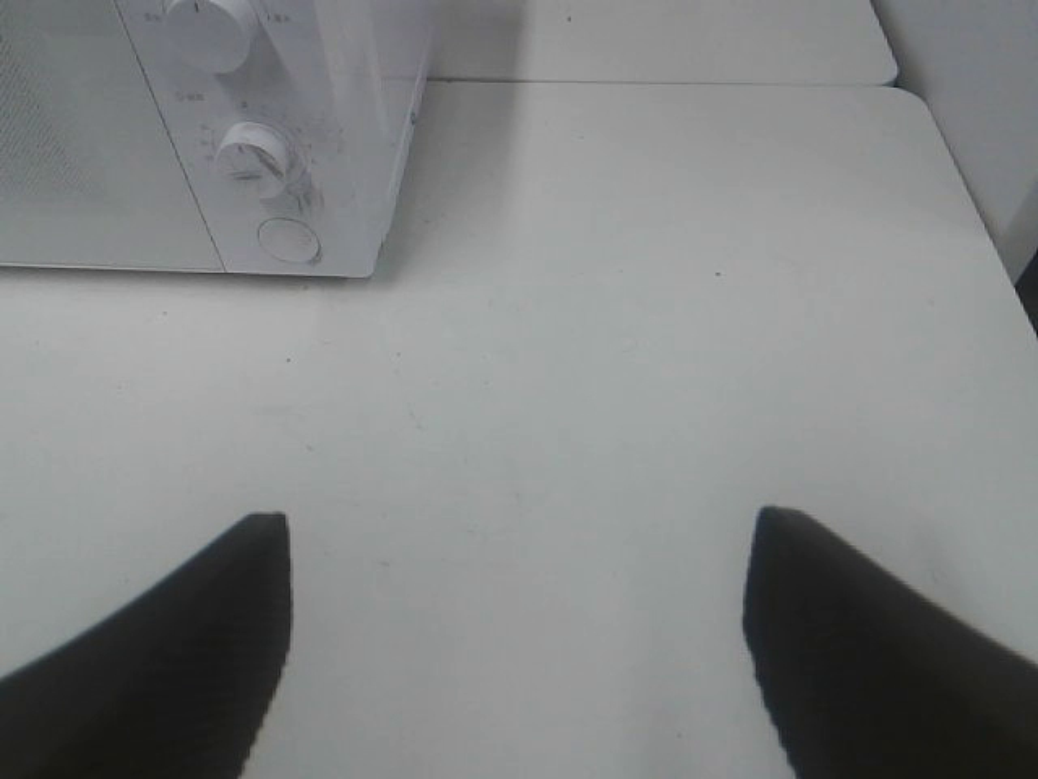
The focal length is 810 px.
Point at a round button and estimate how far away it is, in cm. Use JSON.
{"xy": [286, 239], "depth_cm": 47.9}
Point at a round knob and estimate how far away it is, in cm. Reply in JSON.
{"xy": [211, 33], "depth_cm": 36.1}
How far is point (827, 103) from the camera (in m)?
0.641
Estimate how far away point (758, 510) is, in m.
0.411
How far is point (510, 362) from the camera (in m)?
0.477
